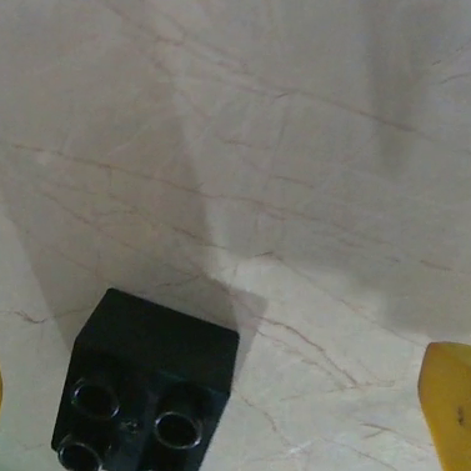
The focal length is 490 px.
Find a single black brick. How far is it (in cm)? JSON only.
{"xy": [146, 385], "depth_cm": 9.2}
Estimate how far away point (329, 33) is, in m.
0.086
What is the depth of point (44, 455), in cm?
13.3
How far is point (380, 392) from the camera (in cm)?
10.8
